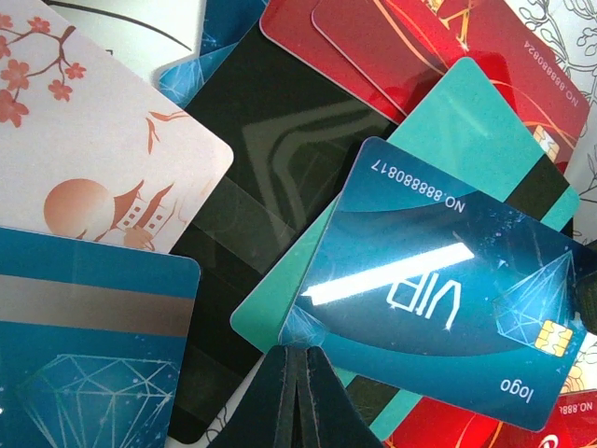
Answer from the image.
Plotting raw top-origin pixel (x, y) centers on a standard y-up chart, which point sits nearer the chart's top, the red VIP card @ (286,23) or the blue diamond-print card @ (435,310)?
the blue diamond-print card

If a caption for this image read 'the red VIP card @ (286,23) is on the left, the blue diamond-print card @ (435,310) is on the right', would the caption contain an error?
no

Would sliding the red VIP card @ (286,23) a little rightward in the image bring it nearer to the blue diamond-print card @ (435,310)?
yes

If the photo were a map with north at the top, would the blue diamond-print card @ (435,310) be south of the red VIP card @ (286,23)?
yes

